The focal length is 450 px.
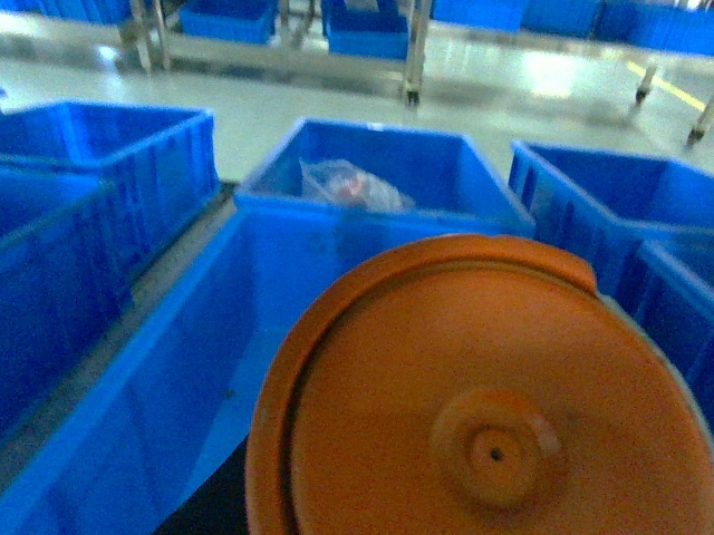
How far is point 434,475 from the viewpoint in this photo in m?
0.091

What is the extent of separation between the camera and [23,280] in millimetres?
390

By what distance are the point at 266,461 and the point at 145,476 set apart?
0.243m

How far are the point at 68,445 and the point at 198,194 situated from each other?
2.304 ft

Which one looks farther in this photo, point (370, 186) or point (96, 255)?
point (370, 186)

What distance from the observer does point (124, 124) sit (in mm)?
902

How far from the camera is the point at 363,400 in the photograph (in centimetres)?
9.8

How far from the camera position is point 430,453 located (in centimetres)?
9.4

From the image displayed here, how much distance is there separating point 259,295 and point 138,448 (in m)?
0.265

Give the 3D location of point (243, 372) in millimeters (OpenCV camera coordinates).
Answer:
(-129, 102, 478)

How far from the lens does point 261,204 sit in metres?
0.487

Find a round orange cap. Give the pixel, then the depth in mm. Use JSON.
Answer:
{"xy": [479, 412], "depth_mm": 95}

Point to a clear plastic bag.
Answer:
(350, 184)

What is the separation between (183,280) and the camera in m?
0.347

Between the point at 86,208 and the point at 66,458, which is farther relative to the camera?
the point at 86,208

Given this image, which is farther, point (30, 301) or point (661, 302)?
point (661, 302)

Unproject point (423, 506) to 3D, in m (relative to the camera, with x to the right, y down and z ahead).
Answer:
(0.011, 0.045, 0.087)

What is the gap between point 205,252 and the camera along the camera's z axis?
39.1cm
